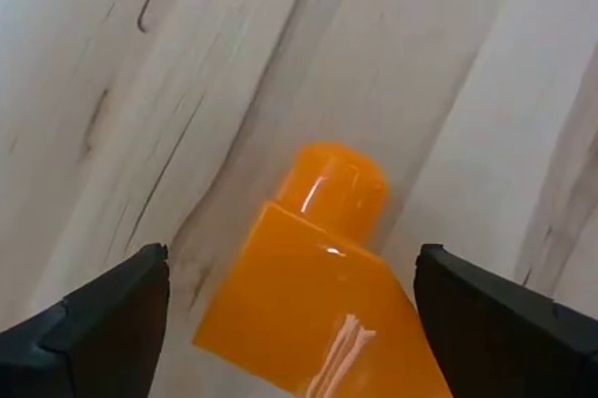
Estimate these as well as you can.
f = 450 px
(1) Check whether the orange-yellow block @ (312, 321) sits less than 4 cm away from the jaw tips.
Solution: Yes.
